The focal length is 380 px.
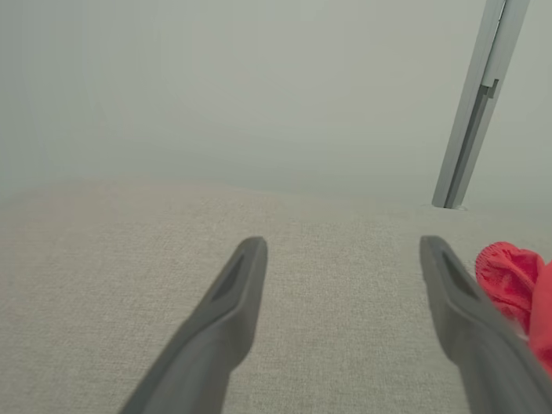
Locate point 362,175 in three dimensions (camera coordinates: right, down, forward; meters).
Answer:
(0.175, -0.064, 0.766)

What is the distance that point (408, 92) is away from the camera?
0.68 meters

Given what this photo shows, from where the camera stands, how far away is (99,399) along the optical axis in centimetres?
22.2

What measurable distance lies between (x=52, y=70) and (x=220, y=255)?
1.955 feet

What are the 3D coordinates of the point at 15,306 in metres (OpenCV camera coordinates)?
(-0.174, 0.068, 0.290)

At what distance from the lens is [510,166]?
28.34 inches

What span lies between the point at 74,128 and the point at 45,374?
2.138 feet

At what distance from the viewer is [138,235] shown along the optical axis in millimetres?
371

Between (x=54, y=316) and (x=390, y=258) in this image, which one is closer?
(x=54, y=316)

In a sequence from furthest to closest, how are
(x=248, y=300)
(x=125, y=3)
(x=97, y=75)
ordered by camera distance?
(x=97, y=75), (x=125, y=3), (x=248, y=300)

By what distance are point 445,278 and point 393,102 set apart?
67.2 cm

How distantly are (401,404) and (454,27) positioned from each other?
0.64m

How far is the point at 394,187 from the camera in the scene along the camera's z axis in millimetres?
768

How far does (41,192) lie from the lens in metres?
0.47

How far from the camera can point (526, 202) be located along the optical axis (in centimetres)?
74.9

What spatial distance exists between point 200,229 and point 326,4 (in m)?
0.47

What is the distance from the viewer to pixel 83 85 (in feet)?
2.47

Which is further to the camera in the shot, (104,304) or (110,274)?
(110,274)

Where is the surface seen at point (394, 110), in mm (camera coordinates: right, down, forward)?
(221, -182, 700)

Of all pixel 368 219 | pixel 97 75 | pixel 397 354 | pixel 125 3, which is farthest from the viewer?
pixel 97 75

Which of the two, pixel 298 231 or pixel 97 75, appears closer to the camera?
pixel 298 231

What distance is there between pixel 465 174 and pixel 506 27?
0.28 metres

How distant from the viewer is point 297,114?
726mm
